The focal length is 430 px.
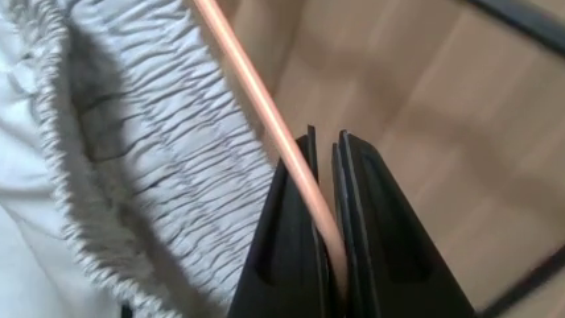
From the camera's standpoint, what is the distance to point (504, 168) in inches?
23.33

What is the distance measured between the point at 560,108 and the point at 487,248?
0.868ft

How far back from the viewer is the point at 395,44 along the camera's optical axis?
562 millimetres

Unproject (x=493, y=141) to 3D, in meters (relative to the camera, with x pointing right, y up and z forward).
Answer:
(0.291, 0.024, 0.579)

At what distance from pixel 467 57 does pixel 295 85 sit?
25.1 centimetres

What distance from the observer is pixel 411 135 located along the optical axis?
2.058ft

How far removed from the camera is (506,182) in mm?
604

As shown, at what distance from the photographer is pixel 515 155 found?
575 millimetres

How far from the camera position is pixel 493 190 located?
62.1 centimetres

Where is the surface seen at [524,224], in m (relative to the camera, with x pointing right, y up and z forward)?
(0.366, -0.100, 0.628)

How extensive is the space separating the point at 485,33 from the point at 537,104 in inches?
4.50

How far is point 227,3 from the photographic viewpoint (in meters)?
0.638

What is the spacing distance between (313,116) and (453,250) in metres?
0.330

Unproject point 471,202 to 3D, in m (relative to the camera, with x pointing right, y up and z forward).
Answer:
(0.292, -0.067, 0.646)

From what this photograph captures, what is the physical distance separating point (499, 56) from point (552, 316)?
1.535 feet

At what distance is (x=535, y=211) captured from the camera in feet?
1.994

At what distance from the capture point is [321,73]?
632 millimetres

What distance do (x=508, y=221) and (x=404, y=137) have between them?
20.6 centimetres
